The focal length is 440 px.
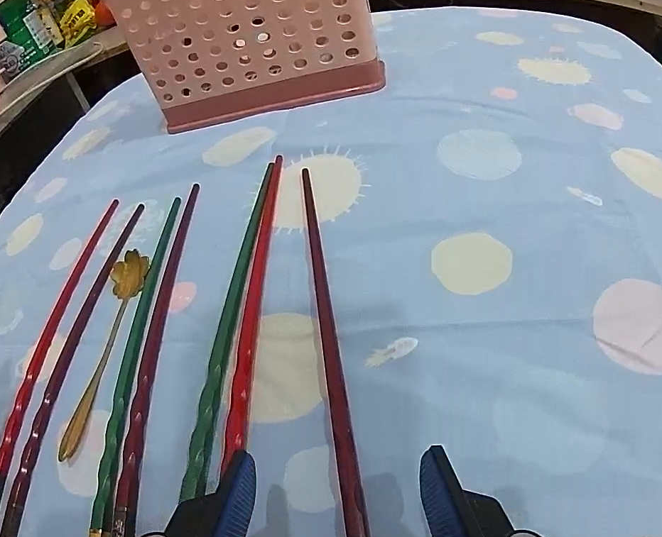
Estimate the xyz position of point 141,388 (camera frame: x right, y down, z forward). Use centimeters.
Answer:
(-8.3, 5.0, 17.5)

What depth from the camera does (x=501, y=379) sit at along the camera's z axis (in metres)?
0.145

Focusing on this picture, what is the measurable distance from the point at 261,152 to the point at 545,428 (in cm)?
23.2

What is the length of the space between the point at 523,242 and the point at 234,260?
13.8cm

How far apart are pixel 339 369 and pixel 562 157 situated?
0.174m

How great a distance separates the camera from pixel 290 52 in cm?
29.4

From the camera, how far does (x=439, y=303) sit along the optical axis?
0.568 feet

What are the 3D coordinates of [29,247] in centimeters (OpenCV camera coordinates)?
(-24.1, -2.8, 29.6)

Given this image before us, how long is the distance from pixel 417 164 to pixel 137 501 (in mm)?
213

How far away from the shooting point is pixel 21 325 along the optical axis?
0.234m

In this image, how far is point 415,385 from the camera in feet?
0.500

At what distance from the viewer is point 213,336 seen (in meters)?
0.189

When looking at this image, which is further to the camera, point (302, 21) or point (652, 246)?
point (302, 21)

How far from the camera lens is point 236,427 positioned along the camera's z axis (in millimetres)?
153

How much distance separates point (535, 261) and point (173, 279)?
175 mm

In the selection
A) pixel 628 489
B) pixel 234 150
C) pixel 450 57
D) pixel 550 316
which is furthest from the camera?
pixel 450 57

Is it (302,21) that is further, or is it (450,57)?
(450,57)

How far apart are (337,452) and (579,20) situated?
55.5 centimetres

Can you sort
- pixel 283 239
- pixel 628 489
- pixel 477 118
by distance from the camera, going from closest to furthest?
pixel 628 489
pixel 283 239
pixel 477 118

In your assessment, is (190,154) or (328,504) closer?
(328,504)

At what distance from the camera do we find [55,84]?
23.75 inches

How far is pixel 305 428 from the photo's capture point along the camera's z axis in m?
0.150

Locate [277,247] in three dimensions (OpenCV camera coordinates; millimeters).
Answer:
(-26, -10, 216)
